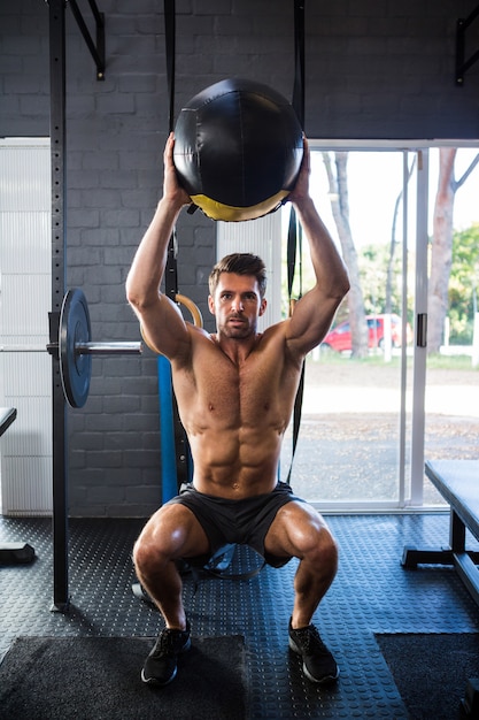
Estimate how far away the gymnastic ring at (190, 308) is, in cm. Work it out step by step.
Opposite edges: (176, 294), (203, 327)
True span ≈ 16.5 cm
Span in pixels = √((203 − 176)² + (327 − 294)²) = 43 px
Focal length ≈ 670 px
Depth = focal length × true span / span in pixels = 670 × 16.5 / 43 = 257.1 cm
